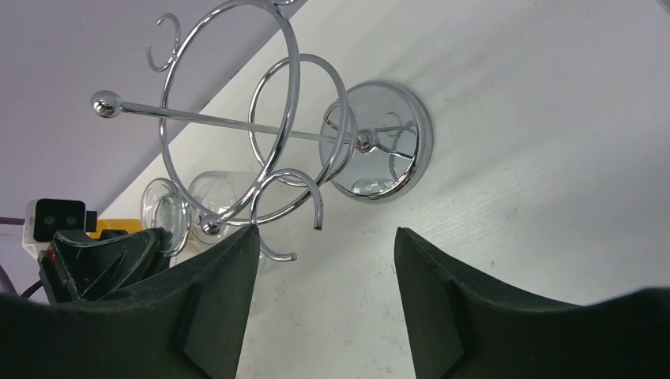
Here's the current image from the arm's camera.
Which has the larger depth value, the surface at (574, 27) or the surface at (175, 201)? the surface at (574, 27)
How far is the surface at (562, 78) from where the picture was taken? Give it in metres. 0.318 m
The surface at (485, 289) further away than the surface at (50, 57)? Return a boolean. false
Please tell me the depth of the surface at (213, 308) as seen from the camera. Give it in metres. 0.092 m
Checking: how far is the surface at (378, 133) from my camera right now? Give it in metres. 0.407 m
